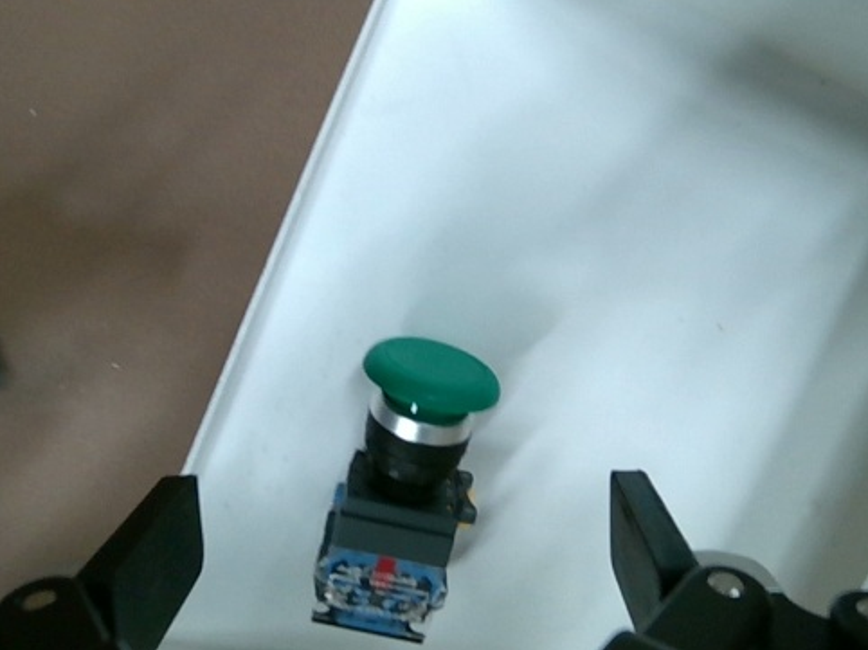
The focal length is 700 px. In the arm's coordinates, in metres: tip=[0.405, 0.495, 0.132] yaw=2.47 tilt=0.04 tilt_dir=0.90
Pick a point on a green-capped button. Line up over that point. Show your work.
Green-capped button: at (433, 382)
Where the gripper would land: (411, 424)
Gap right in the image ≈ 0.007 m
Gap up in the image ≈ 0.011 m
Image right, in the arm's axes = (cos(yaw), sin(yaw)) = (cos(2.47), sin(2.47)) = (-0.783, 0.622)
Image up, in the arm's axes = (-sin(yaw), cos(yaw)) = (-0.622, -0.783)
Move = gap right × image right + gap up × image up = 0.007 × (-0.783, 0.622) + 0.011 × (-0.622, -0.783) = (-0.012, -0.004) m
New position = tip + move = (0.405, 0.495) + (-0.012, -0.004) = (0.393, 0.491) m
Distance to move = √((-0.012)² + (-0.004)²) = 0.013 m
Lined up before the move (within 0.02 m)? 0.013 < 0.02, so yes
